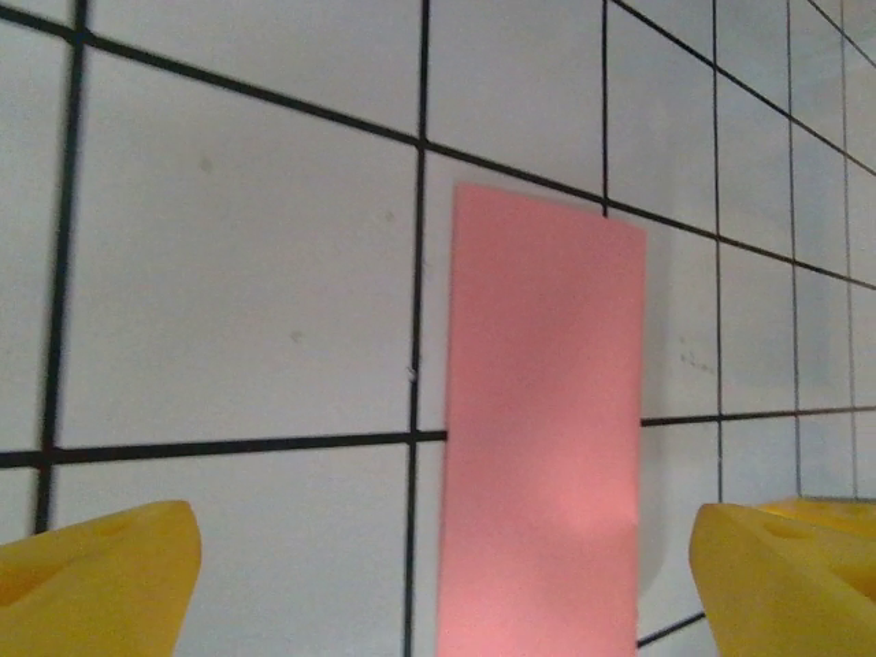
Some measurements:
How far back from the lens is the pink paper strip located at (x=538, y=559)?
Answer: The pink paper strip located at (x=538, y=559) has a depth from the camera of 210mm.
